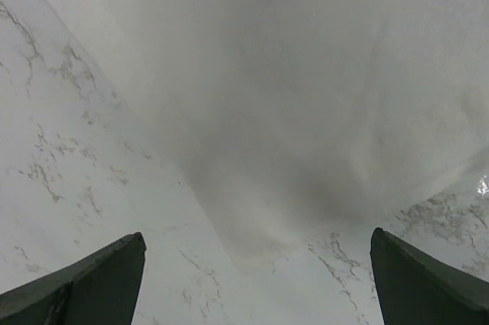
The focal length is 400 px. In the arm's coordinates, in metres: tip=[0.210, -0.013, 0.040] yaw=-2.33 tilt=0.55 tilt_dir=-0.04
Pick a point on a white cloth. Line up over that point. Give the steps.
White cloth: pixel (320, 88)
Where the gripper would land: (283, 203)
Offset right in the image ≈ 0.014 m
Offset up in the image ≈ 0.052 m
Image right, in the arm's axes = (cos(yaw), sin(yaw)) = (cos(-2.33), sin(-2.33)) = (-0.688, -0.725)
Image up, in the arm's axes = (-sin(yaw), cos(yaw)) = (0.725, -0.688)
Move = offset right × image right + offset up × image up = 0.014 × (-0.688, -0.725) + 0.052 × (0.725, -0.688) = (0.028, -0.046) m
Goal = tip + move = (0.210, -0.013) + (0.028, -0.046) = (0.238, -0.059) m
Distance to move = √(0.028² + (-0.046)²) = 0.054 m
Already lined up (within 0.02 m)? 0.054 ≥ 0.02, so no
